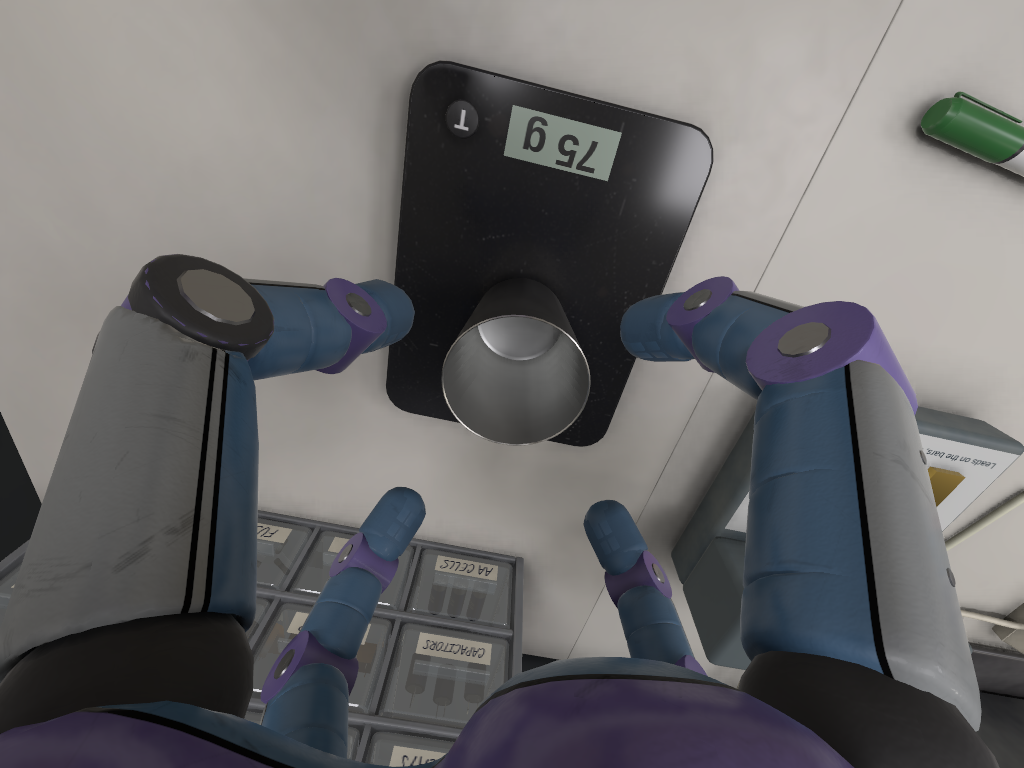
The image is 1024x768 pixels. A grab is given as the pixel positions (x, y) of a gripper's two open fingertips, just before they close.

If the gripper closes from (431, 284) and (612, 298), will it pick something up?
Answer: No

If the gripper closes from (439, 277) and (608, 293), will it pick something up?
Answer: No

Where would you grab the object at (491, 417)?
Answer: [[434, 352], [600, 363]]

